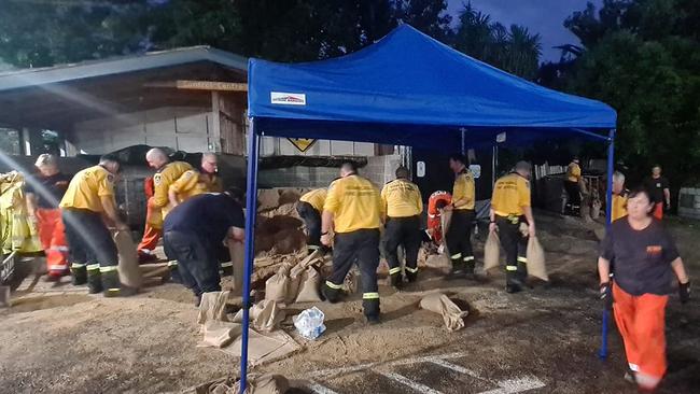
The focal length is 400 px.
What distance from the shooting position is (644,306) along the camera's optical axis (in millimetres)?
2955

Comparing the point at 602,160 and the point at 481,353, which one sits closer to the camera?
the point at 481,353

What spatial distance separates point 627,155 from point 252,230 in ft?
43.9

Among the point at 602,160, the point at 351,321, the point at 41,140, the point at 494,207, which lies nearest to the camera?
the point at 351,321

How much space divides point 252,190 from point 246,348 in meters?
1.14

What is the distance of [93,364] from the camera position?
352 centimetres

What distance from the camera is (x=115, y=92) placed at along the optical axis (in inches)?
331

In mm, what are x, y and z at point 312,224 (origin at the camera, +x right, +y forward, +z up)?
(-577, 6262, -427)

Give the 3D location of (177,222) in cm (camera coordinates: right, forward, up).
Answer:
(-191, 446, -28)

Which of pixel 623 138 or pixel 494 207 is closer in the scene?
pixel 494 207

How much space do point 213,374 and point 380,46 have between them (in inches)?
131

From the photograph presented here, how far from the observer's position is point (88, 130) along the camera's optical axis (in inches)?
376

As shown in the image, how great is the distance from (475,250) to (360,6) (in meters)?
13.9

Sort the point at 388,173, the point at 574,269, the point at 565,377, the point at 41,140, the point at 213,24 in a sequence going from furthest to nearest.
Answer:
the point at 213,24 → the point at 41,140 → the point at 388,173 → the point at 574,269 → the point at 565,377

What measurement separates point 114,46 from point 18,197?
10548mm

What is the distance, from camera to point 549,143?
16.7 metres

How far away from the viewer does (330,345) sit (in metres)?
3.87

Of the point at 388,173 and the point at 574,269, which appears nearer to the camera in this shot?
the point at 574,269

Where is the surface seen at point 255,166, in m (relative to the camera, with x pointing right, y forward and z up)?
(-0.68, 2.92, 0.22)

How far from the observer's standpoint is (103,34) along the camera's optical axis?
13.8 m

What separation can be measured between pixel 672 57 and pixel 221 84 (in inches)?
543

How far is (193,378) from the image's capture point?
3.26 meters

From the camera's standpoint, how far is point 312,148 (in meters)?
9.76
